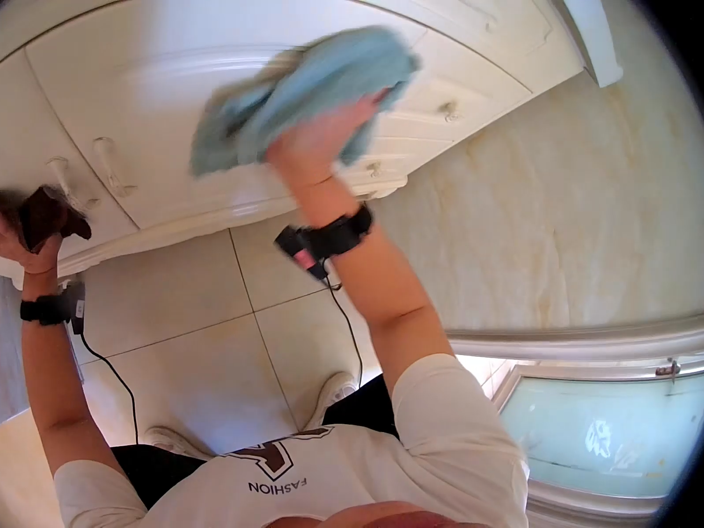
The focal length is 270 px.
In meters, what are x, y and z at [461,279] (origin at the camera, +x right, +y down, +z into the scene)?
(0.270, 0.036, 0.627)

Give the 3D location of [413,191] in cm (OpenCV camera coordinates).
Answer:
(16.3, -18.8, 67.5)

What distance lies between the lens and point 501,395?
1005mm

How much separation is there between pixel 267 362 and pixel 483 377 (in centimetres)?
93.1

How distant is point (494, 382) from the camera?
104.4 cm

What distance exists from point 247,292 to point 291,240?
0.42m

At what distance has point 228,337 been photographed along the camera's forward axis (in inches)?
23.76

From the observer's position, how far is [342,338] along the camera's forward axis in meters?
0.73

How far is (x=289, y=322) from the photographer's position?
67.9 centimetres

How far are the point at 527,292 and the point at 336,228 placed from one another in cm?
43.7

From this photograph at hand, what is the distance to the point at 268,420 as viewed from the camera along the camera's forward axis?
57.7cm

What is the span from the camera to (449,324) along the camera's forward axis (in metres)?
0.68

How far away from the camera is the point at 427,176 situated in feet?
2.06

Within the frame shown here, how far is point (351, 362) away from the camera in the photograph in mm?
719

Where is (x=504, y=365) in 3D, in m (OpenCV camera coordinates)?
(0.759, 0.476, 1.093)
